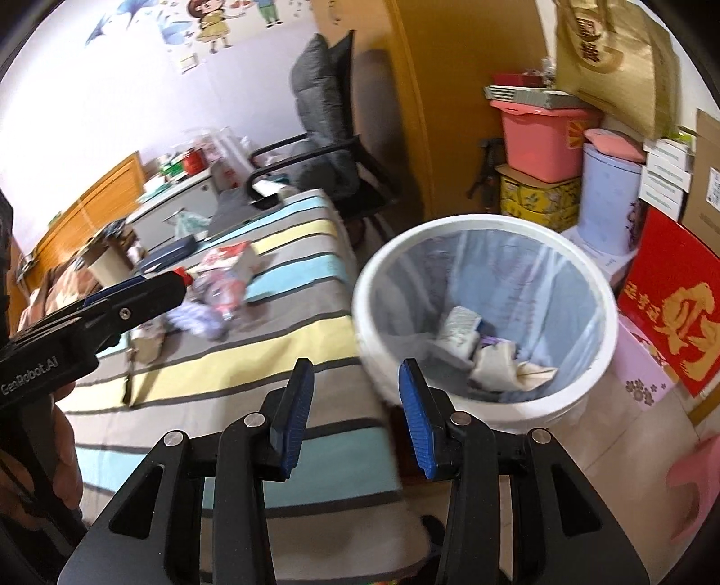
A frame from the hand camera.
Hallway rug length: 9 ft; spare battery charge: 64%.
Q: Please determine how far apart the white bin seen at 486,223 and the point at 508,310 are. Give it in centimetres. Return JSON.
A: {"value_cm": 11.4}
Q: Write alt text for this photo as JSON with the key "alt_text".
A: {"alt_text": "View past a black gripper with blue fingertips of a cluttered room, with a striped cloth covering a surface beside a lined bin holding some crumpled waste."}
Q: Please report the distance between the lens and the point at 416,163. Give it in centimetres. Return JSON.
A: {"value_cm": 67.7}
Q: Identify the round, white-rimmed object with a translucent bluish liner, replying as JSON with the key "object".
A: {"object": "trash bin"}
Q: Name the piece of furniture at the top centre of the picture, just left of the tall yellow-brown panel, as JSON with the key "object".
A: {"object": "office chair"}
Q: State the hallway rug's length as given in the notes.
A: 9 ft
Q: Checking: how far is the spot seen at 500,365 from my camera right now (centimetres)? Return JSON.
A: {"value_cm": 21.5}
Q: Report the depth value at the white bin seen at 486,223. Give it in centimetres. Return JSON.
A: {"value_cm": 28.6}
